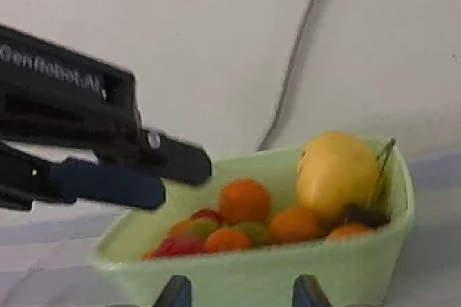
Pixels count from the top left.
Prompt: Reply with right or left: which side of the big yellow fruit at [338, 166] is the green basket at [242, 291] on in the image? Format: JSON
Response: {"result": "left"}

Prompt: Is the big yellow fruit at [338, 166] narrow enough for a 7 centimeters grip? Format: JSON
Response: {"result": true}

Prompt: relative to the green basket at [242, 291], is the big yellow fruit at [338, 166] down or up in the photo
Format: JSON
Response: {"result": "up"}

